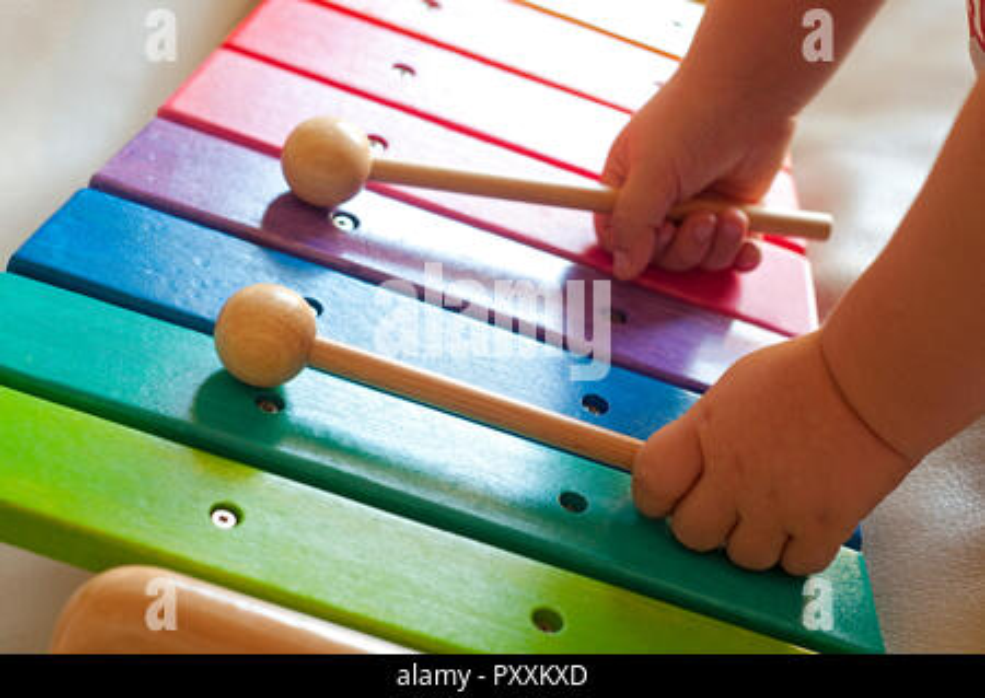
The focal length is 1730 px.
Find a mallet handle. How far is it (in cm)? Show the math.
Position in the image: (589, 198)
Edges: (371, 171), (830, 228)
Size in the image = sqrt((830 - 371)^2 + (228 - 171)^2) = 463 px
Real size: about 12.9 cm
Depth = focal length * real size / size in the image = 1730 * 12.9 / 463 = 48.2 cm
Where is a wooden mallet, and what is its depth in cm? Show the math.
Position in the image: (351, 165)
Edges: (281, 156), (828, 226)
Size in the image = sqrt((828 - 281)^2 + (226 - 156)^2) = 551 px
Real size: about 14.7 cm
Depth = focal length * real size / size in the image = 1730 * 14.7 / 551 = 46.2 cm
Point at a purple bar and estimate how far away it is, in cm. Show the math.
Position in the image: (414, 246)
Edges: (119, 154), (782, 338)
Size in the image = sqrt((782 - 119)^2 + (338 - 154)^2) = 688 px
Real size: about 18.5 cm
Depth = focal length * real size / size in the image = 1730 * 18.5 / 688 = 46.5 cm
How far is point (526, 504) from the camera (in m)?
0.399
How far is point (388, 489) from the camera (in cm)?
39.1
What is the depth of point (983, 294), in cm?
37.6
